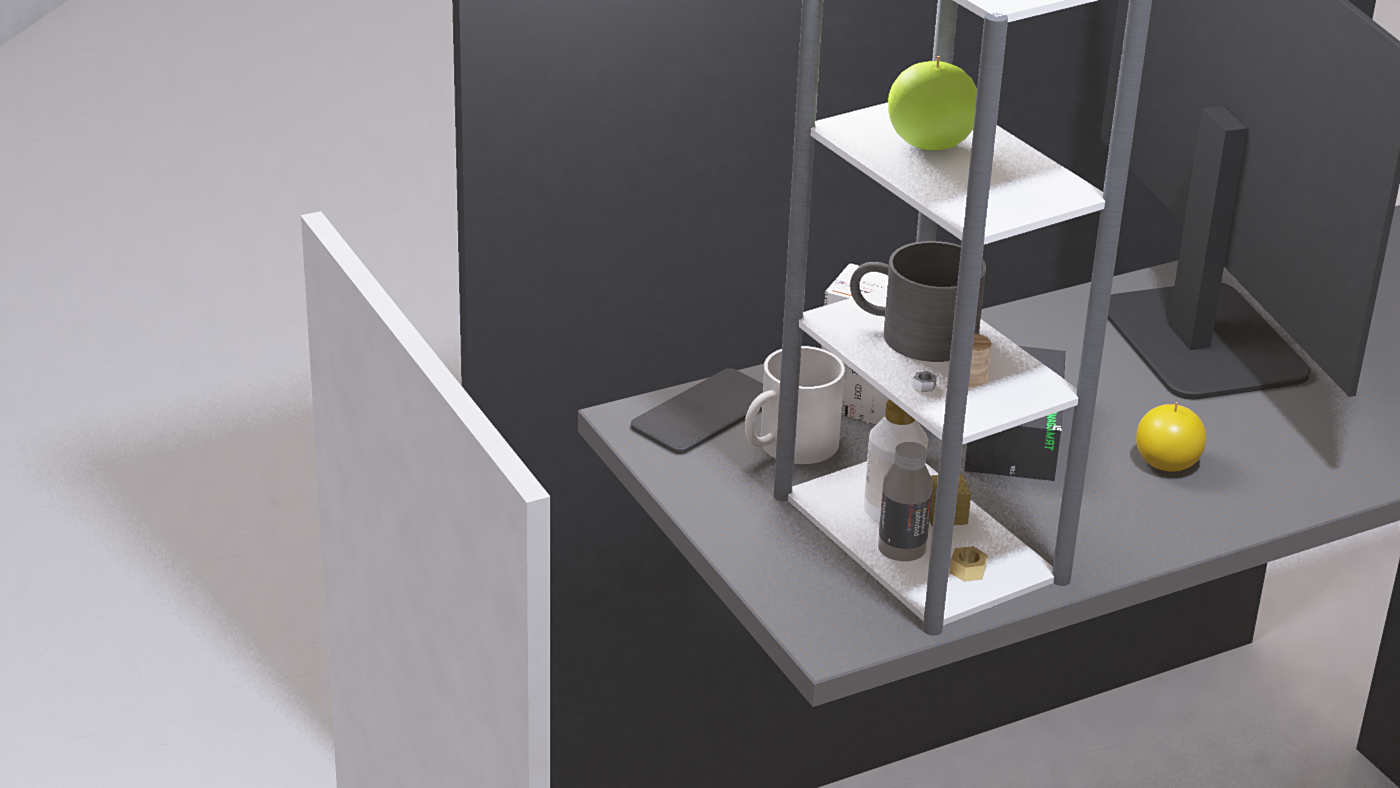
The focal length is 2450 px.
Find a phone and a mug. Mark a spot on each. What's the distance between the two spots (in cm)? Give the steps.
Phone: at (699, 411), depth ≈ 258.3 cm
Mug: at (918, 298), depth ≈ 226.2 cm
Gap in the image plane ≈ 22.9 cm
Depth gap = 258.3 - 226.2 = 32.1 cm
Straight-line distance = √(gap in the image plane² + depth gap²) = √(22.9² + 32.1²) = 39.4 cm
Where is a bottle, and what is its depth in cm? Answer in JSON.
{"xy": [906, 504], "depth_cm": 233.4}
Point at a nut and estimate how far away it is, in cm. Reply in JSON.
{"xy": [968, 563], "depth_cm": 234.2}
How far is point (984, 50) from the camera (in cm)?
197.2
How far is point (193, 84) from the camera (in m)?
5.412
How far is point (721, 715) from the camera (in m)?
3.350
